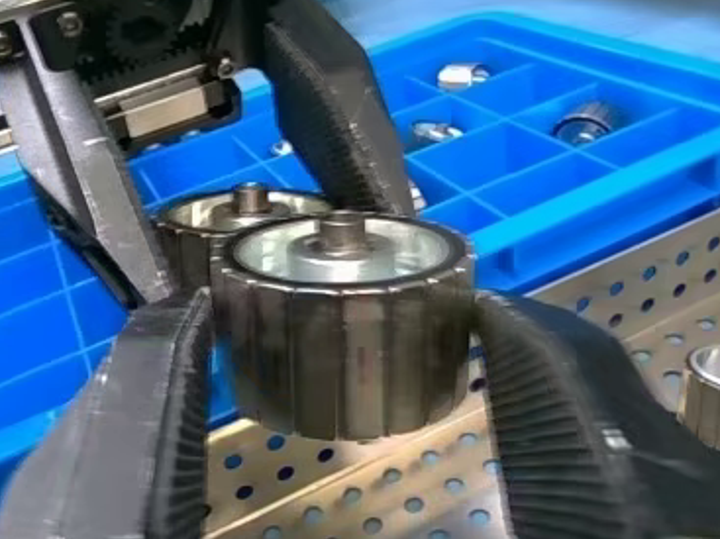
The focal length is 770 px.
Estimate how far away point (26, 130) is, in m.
0.135
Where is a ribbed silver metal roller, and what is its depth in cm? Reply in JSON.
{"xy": [344, 306], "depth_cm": 9.2}
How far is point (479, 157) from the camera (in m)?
0.369
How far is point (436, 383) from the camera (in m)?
0.098
